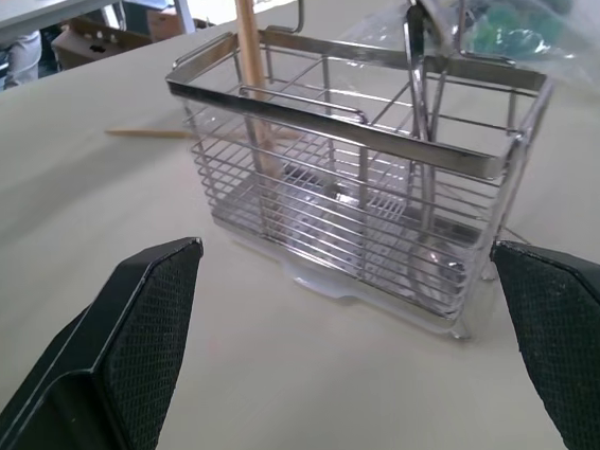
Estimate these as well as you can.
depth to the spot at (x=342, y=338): 264 millimeters
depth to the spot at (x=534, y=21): 489 millimeters
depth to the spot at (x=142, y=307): 67 millimeters
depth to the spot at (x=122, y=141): 463 millimeters
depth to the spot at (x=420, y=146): 181 millimeters
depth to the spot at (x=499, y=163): 171 millimeters
